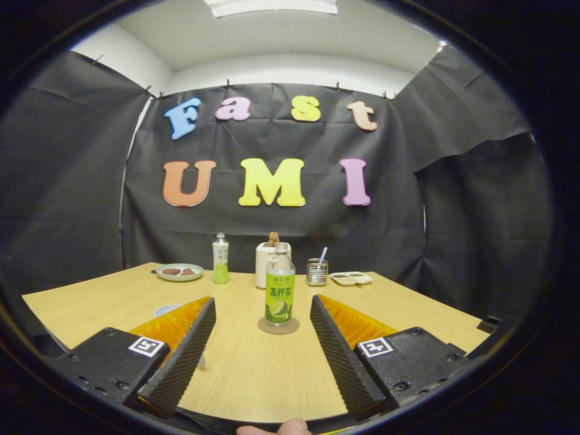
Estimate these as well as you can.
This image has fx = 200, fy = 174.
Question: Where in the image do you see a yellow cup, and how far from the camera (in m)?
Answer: I don't see any yellow cup in this image.

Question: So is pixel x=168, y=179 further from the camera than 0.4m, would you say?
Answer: yes

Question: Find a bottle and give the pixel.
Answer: x=280, y=290

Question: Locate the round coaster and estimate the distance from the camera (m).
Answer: x=282, y=330, 0.352m

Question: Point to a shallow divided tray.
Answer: x=351, y=278

